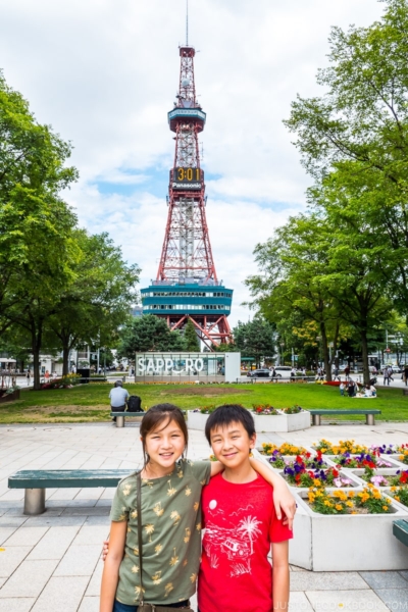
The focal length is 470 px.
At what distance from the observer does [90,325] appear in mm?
30625

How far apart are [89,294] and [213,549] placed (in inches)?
1021

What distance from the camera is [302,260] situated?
91.6 ft

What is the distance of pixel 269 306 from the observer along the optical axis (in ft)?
112

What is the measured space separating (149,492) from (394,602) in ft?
8.99

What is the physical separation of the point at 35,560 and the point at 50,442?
711 centimetres

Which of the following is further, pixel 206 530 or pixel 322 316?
pixel 322 316

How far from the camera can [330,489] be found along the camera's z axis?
209 inches

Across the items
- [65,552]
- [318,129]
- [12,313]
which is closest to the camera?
[65,552]

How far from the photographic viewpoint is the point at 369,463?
236 inches

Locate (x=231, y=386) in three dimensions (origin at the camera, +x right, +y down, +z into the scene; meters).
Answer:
(1.78, 5.28, 31.00)

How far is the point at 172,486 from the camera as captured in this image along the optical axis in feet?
7.53

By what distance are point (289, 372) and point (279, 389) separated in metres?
26.0

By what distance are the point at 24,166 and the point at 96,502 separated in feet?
44.7

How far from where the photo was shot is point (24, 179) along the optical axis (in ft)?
56.3

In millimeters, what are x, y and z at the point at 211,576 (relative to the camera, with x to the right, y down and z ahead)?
(36, 1268, 2201)

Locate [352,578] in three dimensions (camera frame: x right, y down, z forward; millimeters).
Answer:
(1319, 2424, 4176)

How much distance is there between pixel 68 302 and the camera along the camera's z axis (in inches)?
1053

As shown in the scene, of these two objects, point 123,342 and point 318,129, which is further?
point 123,342

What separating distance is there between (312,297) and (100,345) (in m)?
19.6

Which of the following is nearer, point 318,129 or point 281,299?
point 318,129

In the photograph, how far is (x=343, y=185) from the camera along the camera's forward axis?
19.0m

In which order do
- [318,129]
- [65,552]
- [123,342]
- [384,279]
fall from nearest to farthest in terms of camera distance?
[65,552]
[318,129]
[384,279]
[123,342]
